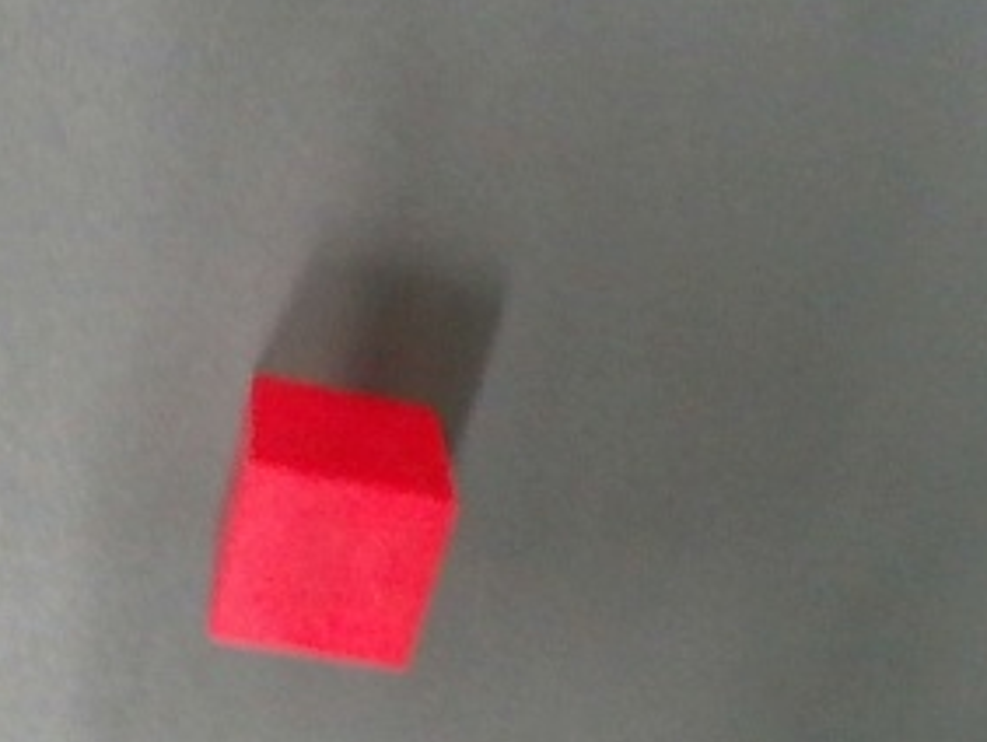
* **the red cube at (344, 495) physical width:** 36 mm.
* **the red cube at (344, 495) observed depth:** 219 mm.
